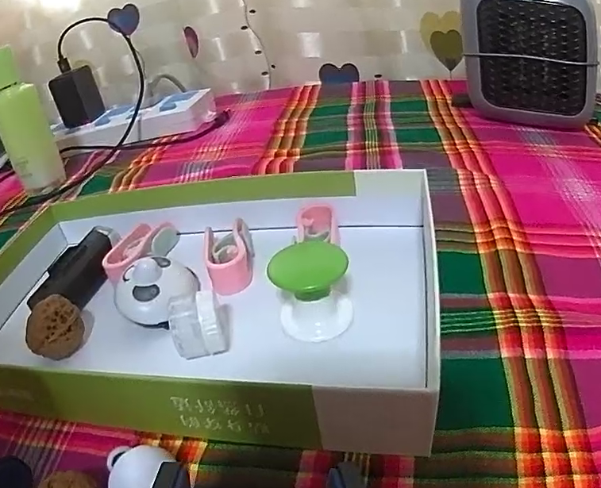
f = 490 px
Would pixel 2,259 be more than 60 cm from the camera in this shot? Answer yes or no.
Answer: No
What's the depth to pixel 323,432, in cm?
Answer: Close to 15.1 cm.
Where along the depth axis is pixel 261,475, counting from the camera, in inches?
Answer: Depth: 6.0 in.
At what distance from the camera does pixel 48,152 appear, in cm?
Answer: Pixel 48,152 sits about 41.7 cm away.
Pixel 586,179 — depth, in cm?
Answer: Around 30.3 cm.
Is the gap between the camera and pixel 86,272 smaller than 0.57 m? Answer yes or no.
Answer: Yes
